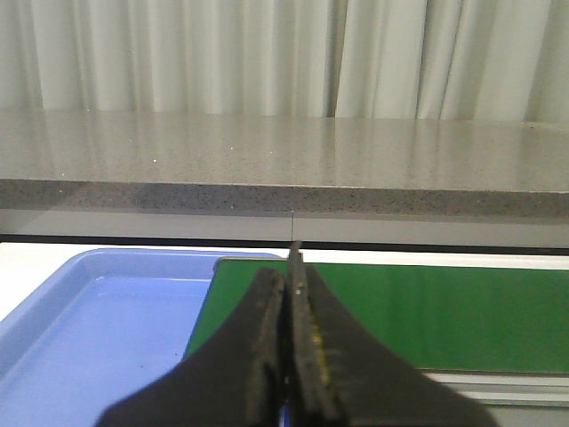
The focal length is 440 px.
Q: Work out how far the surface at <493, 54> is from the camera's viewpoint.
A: about 100.2 cm
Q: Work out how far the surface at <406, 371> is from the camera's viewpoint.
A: about 6.8 cm
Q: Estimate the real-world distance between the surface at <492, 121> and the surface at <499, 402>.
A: about 87.6 cm
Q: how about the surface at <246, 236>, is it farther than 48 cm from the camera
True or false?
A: true
